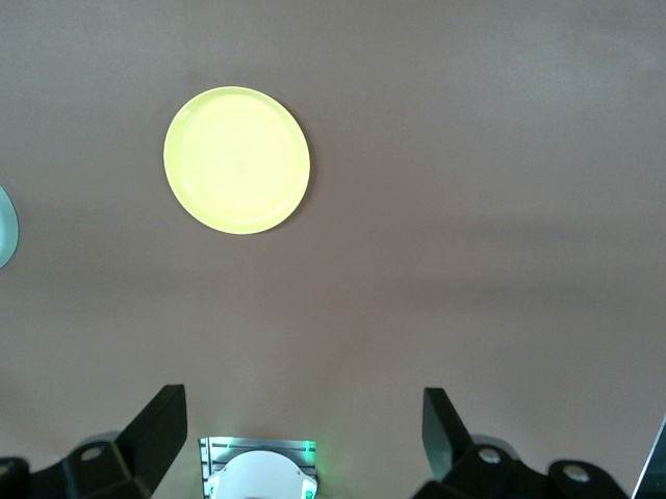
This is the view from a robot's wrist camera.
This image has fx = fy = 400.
[request] Which has the lower depth value, the spot at [224, 424] or the spot at [100, 111]?
[reply] spot at [100, 111]
[request] Given 2 meters, is the spot at [182, 462] nearer the camera than that?
[reply] Yes.
[request] Roughly how far is the spot at [65, 426] from the spot at [224, 424] in the actual scene? [meters] Just the number.
[reply] 0.269
